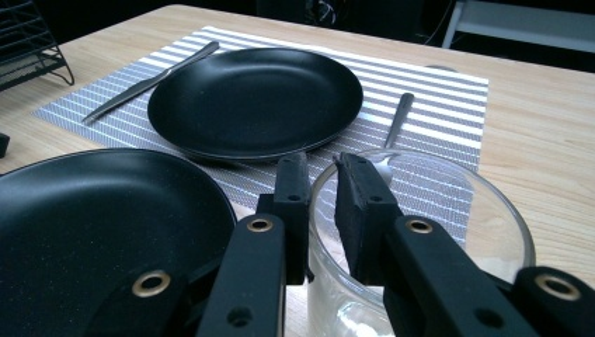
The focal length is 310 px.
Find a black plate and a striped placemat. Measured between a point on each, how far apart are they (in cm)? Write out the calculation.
Black plate: pixel (254, 104), depth ≈ 32.2 cm
Striped placemat: pixel (442, 128), depth ≈ 30.0 cm
Gap in the image plane ≈ 19.1 cm
Depth gap = 32.2 - 30.0 = 2.2 cm
Total distance = √(gap in the image plane² + depth gap²) = √(19.1² + 2.2²) = 19.2 cm
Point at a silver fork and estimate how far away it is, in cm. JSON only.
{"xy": [406, 101], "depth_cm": 32.9}
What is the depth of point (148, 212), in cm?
20.9
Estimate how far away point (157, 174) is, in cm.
22.0
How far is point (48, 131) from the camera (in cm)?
31.3
